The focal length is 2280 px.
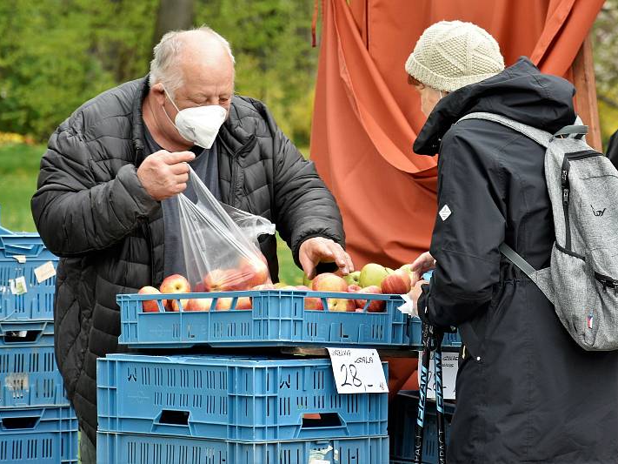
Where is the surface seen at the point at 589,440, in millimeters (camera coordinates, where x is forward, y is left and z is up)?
(6458, -795, -589)

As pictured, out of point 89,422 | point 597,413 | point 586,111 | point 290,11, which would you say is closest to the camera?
point 597,413

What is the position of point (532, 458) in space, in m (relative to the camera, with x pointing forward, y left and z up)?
(6.31, -0.62, -0.63)

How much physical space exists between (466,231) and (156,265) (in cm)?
232

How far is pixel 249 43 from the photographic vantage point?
4707 cm

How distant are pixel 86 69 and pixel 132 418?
141ft

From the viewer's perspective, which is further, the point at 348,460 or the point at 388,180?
the point at 388,180

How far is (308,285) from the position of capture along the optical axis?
8664mm

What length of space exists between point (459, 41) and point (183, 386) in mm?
1439

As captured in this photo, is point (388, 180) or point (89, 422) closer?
point (89, 422)

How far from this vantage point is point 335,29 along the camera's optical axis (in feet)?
38.2

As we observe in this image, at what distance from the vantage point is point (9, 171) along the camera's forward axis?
55.2m

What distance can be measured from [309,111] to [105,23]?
5.97m

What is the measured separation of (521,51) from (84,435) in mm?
3123

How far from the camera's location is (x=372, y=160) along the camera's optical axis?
1132cm

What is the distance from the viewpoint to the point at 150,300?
24.8ft

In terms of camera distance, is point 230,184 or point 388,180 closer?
point 230,184

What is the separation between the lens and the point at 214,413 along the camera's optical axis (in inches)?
269

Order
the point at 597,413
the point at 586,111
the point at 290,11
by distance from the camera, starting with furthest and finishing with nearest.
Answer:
the point at 290,11 > the point at 586,111 > the point at 597,413

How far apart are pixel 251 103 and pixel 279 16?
39.8 m

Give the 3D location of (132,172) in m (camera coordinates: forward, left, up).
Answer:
(7.79, 0.60, 0.20)

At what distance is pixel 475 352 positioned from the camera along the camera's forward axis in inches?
253

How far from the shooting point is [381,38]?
11421 millimetres
